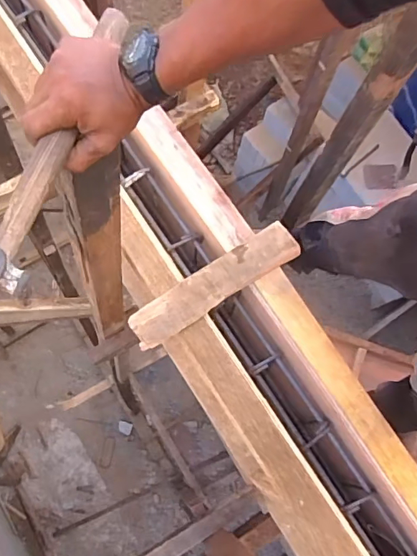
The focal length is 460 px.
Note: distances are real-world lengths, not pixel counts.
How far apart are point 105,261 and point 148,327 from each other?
153 millimetres

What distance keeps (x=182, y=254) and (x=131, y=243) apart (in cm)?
23.8

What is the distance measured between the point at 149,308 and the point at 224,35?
54.0 centimetres

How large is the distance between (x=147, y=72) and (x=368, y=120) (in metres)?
0.67

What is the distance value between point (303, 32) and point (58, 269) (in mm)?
1710

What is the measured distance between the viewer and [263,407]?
2.700ft

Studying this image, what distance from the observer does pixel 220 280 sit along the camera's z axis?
2.839 ft

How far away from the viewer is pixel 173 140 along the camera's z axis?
95.6cm

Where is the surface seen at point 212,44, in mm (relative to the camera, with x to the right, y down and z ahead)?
(2, -189, 395)

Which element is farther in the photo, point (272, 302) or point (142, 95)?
point (272, 302)

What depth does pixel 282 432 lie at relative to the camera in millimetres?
815

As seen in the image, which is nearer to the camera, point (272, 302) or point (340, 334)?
point (272, 302)

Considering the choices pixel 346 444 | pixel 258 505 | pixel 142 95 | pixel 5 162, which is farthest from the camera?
pixel 5 162

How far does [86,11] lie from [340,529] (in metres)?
1.15

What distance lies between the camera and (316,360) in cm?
84.8

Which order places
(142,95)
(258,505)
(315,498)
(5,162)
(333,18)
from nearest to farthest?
(333,18) → (142,95) → (315,498) → (258,505) → (5,162)

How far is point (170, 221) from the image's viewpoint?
1109 mm

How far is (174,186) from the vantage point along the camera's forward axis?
38.87 inches

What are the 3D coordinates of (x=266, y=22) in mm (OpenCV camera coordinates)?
(41, -186, 361)

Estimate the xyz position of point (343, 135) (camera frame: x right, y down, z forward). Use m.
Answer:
(0.275, -0.291, 1.017)

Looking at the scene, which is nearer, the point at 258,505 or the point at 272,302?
the point at 272,302

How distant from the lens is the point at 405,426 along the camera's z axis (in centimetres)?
117.7

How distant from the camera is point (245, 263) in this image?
883 mm
